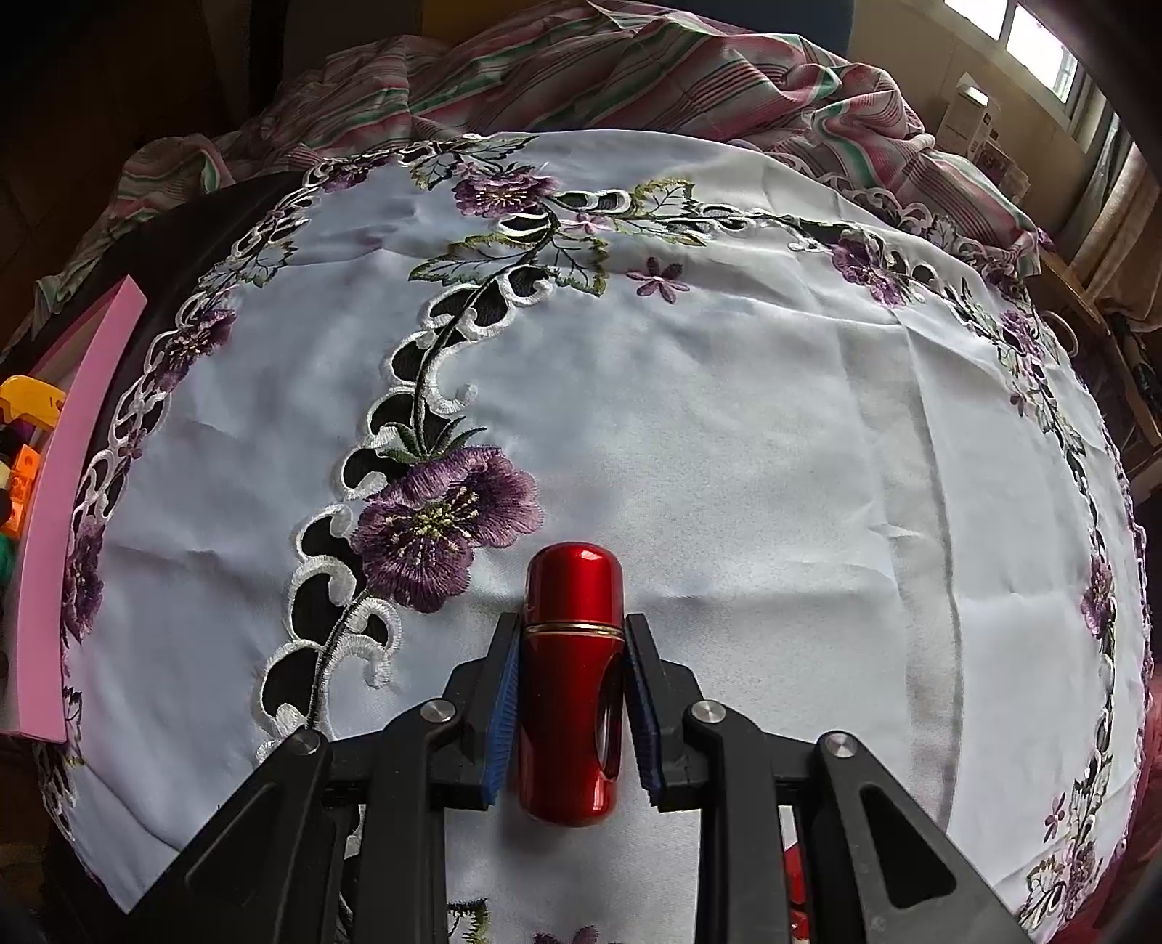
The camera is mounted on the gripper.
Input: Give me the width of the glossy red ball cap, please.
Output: 2.4 centimetres
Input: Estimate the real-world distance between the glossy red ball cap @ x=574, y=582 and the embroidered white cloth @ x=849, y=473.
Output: 12.0 centimetres
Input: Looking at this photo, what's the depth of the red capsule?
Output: 10.3 centimetres
